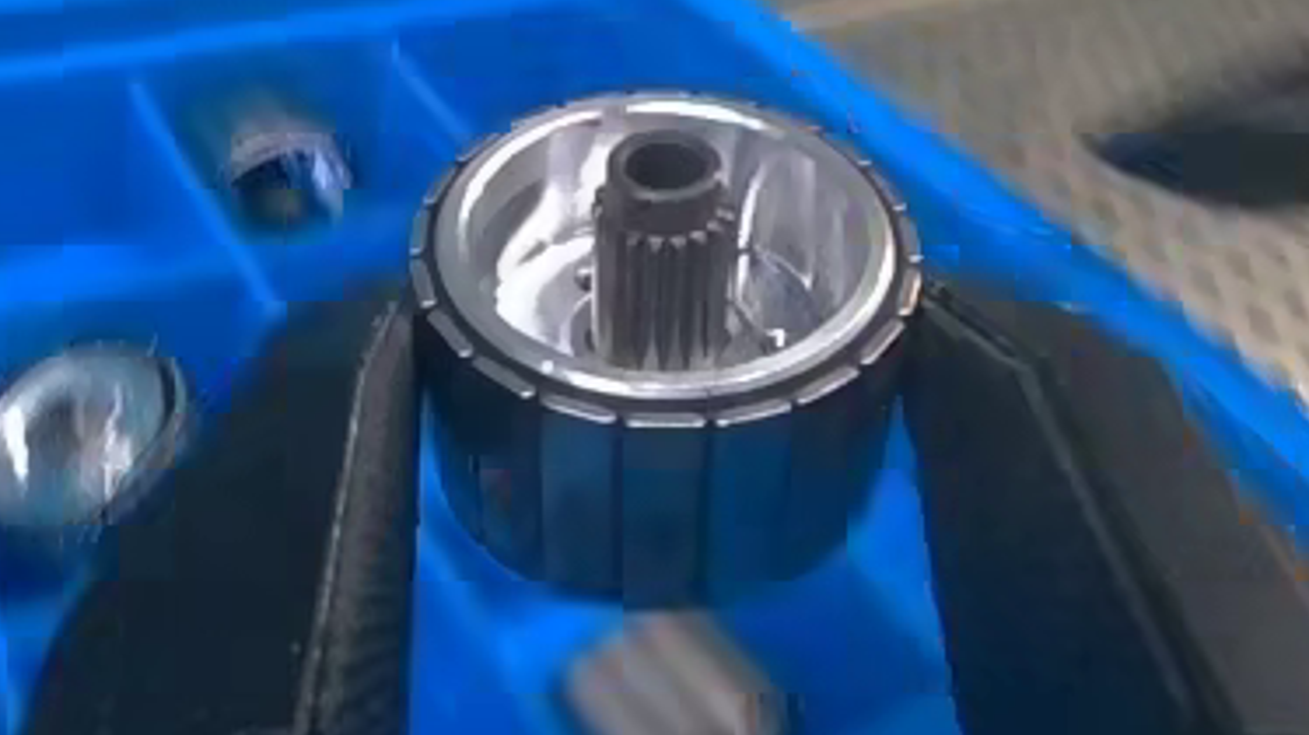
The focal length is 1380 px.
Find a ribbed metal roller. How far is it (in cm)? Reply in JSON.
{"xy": [670, 278], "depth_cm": 9.7}
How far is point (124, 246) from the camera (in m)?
0.261
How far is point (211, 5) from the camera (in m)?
0.262
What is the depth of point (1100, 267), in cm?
21.6
